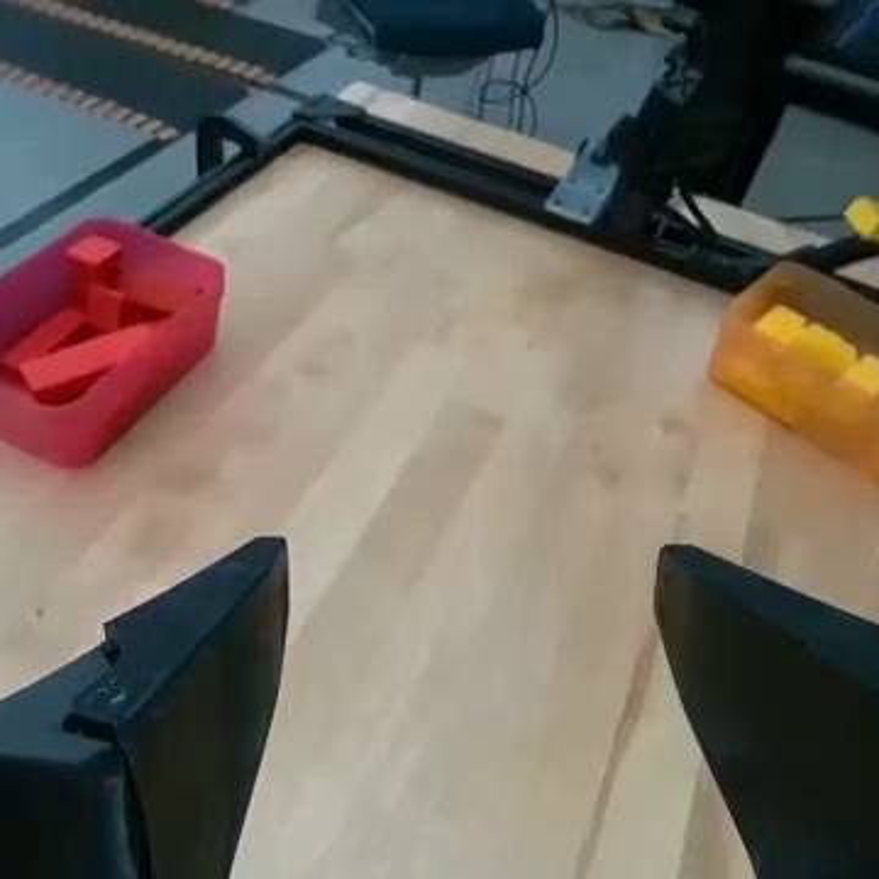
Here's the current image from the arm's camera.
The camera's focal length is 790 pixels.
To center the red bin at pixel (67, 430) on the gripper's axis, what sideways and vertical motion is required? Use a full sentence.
Aligning the claw with the red bin at pixel (67, 430) in the gripper's own frame takes 21.7 cm left and 10.2 cm down.
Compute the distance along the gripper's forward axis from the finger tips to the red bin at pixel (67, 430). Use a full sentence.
The approach depth from the fingertips to the red bin at pixel (67, 430) is about 36.8 cm.
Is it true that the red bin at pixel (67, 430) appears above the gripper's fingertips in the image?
Yes.
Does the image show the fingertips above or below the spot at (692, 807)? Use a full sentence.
The fingertips appear above the spot at (692, 807) in the image.
